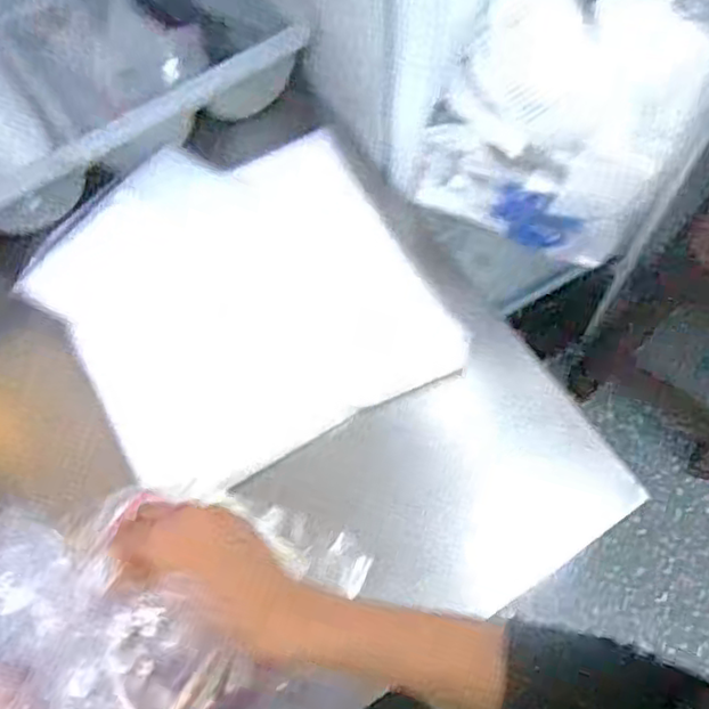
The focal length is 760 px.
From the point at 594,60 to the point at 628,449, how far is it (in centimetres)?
110.9

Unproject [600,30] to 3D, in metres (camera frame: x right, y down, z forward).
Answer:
(0.172, -0.220, 0.540)

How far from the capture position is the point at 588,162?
0.587m

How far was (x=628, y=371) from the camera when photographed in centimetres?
149.5

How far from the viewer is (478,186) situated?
638 millimetres

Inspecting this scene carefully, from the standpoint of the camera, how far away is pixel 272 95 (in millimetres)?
824

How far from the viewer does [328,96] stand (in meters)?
0.818

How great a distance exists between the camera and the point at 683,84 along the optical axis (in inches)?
21.92

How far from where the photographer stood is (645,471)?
4.860ft

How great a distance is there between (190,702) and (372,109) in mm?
564

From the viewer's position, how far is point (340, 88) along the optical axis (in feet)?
2.634

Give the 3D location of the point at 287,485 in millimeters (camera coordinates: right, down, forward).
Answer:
(-57, 120, 673)

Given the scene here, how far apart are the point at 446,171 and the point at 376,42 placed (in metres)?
0.145

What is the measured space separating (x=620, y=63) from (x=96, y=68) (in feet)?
1.735

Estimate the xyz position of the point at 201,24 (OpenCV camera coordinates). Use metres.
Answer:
(-0.142, -0.308, 0.772)

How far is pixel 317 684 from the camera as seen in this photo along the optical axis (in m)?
0.582
